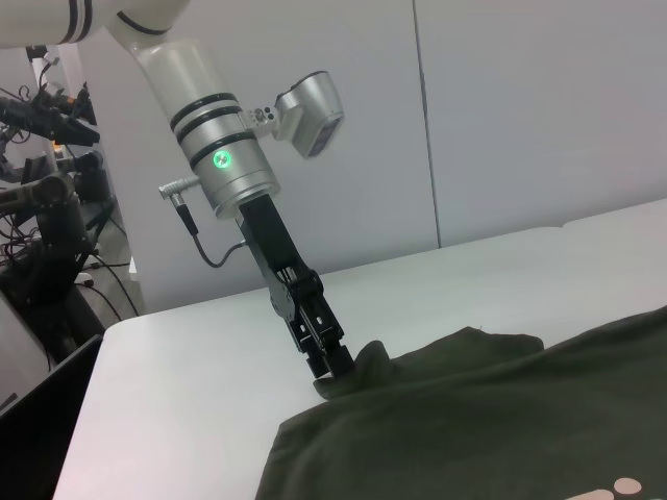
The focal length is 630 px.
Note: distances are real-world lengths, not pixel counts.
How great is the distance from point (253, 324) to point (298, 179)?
0.708 ft

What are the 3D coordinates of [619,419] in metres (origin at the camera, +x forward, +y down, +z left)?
(0.412, 0.108, -0.181)

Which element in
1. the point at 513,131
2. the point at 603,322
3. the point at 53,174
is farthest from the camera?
the point at 53,174

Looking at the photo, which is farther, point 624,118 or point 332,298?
point 624,118

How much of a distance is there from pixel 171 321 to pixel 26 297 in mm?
962

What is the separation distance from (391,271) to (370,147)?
0.543 ft

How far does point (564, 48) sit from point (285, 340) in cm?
53.3

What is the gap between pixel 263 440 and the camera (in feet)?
1.546

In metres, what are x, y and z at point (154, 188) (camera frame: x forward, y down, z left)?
(0.788, -0.081, 0.230)

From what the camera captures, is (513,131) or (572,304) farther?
(513,131)

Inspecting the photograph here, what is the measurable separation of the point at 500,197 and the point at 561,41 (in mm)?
214

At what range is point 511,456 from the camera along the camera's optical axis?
1.293ft

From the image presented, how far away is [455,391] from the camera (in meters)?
0.469

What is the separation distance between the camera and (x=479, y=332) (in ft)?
1.867

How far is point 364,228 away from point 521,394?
42.7 cm

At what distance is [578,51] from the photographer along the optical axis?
0.836 metres

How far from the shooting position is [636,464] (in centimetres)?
36.8

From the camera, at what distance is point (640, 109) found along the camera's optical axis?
0.873m

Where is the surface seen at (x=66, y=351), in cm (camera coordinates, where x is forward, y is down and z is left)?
(165.8, 25.8, 71.1)

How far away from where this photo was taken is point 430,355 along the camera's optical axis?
548 mm

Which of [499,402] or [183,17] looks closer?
[499,402]

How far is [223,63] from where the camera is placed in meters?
0.763

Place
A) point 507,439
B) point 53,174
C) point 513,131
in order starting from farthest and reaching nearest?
1. point 53,174
2. point 513,131
3. point 507,439
